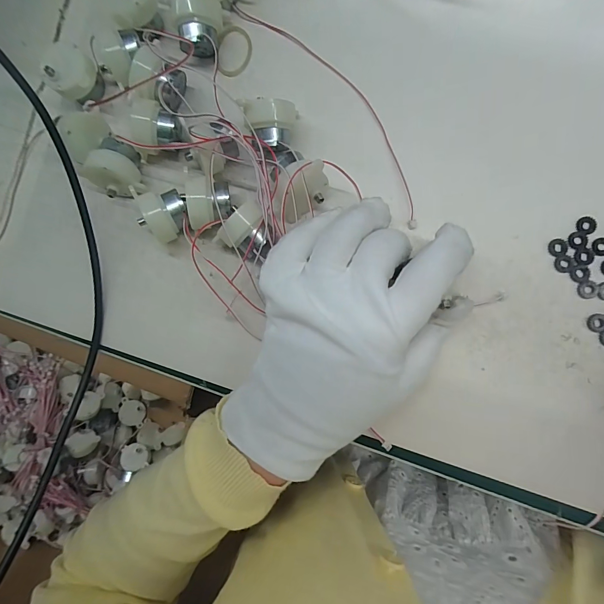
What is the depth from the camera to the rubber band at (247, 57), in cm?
24.1
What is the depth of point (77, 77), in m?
0.23
